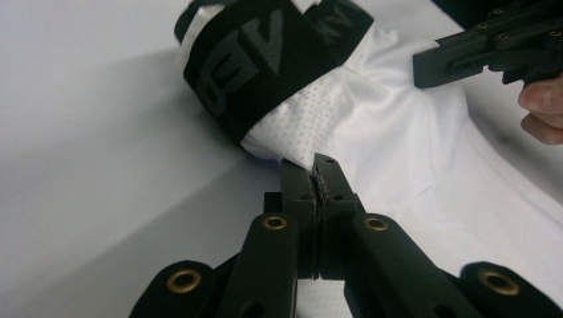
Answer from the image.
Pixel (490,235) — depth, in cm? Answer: 17.5 cm.
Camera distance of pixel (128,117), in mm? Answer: 123 mm.
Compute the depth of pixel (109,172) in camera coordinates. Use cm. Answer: 10.7 cm.
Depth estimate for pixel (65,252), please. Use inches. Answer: 3.5 in.
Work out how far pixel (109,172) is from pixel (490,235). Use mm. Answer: 208 mm.
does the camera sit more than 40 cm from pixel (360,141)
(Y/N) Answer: N.
